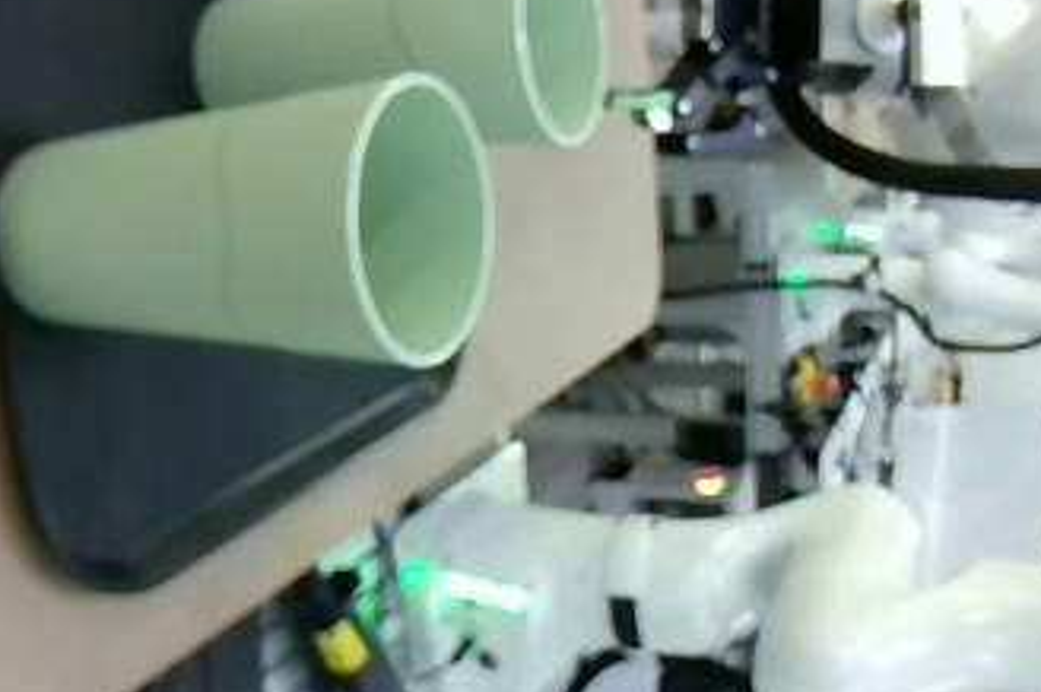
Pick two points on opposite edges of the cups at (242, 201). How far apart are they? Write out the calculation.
Real span: about 7.2 cm
Endpoints: (242, 106), (242, 344)
Span in pixels = 344 - 106 = 238 px
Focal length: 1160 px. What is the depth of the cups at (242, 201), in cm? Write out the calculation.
Distance from the camera = focal length * real span / span in pixels = 1160 * 7.2 / 238 = 35.1 cm
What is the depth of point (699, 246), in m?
2.33
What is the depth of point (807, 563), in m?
0.83
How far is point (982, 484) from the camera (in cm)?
234.3
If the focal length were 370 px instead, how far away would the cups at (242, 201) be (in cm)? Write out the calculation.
Distance from the camera = focal length * real span / span in pixels = 370 * 7.2 / 238 = 11.2 cm
